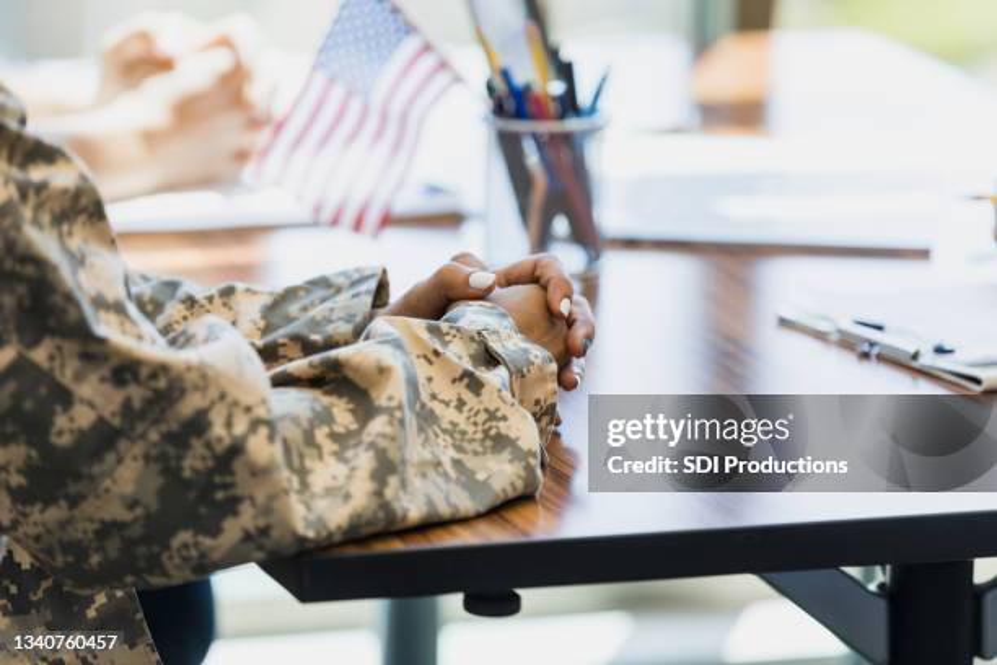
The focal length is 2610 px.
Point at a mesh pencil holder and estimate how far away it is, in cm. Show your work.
Location: (544, 191)
Edges: (543, 121), (546, 251)
Size in pixels = √((546 − 543)² + (251 − 121)²) = 130 px
Real size ≈ 9.3 cm
Distance = focal length × real size ÷ size in pixels = 2610 × 9.3 ÷ 130 = 186.7 cm
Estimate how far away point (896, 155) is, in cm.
221.7
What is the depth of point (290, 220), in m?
2.003
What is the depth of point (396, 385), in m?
1.385
